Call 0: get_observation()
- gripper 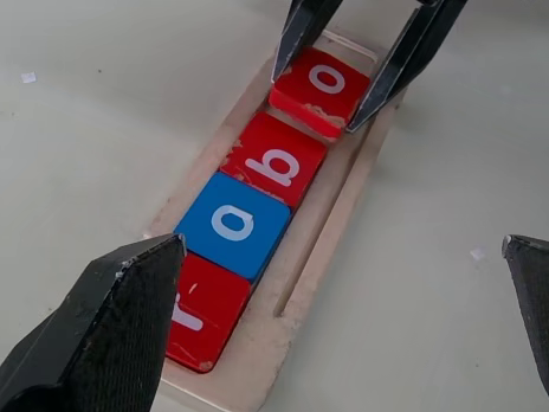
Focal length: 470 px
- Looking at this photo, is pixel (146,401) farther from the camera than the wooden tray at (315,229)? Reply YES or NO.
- NO
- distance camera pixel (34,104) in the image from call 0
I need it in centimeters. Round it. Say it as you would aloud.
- eighteen centimetres
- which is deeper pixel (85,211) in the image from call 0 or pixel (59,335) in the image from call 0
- pixel (85,211) in the image from call 0
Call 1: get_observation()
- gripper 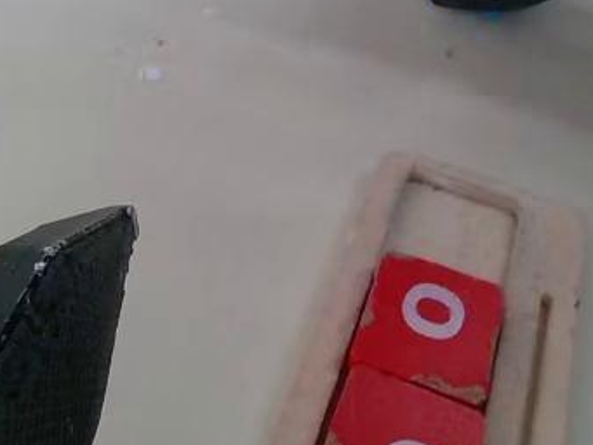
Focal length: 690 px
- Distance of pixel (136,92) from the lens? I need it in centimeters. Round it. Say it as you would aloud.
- twenty centimetres
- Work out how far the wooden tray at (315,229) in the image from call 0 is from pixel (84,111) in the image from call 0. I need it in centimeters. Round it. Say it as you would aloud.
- ten centimetres
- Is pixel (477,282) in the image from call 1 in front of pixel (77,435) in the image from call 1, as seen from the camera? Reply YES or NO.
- NO
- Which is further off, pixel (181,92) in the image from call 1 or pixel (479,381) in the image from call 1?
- pixel (181,92) in the image from call 1
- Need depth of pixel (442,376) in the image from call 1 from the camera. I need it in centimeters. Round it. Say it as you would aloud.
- fifteen centimetres
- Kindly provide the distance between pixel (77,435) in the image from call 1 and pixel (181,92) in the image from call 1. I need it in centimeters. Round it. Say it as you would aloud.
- fourteen centimetres
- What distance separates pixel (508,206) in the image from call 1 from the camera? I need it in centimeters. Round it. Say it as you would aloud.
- nineteen centimetres
